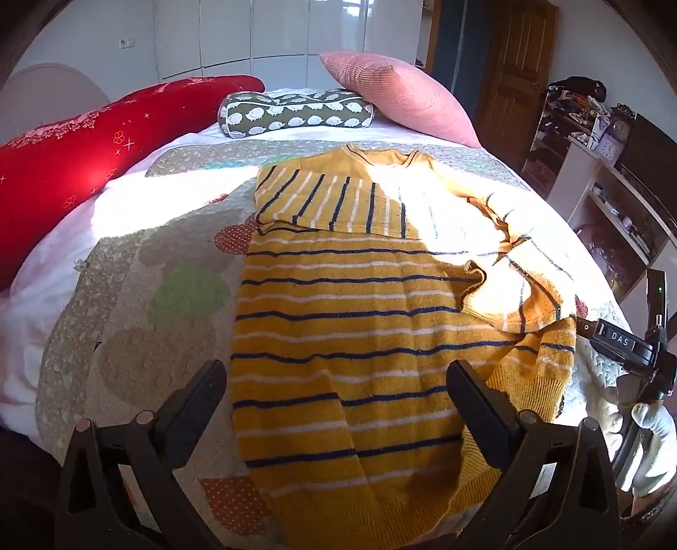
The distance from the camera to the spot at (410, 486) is 13 cm.
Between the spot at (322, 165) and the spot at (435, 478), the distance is 44 cm.
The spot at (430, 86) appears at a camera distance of 45 cm.
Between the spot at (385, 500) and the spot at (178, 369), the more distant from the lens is the spot at (178, 369).
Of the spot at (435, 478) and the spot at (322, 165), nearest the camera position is the spot at (435, 478).
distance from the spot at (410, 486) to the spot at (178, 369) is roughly 20 cm
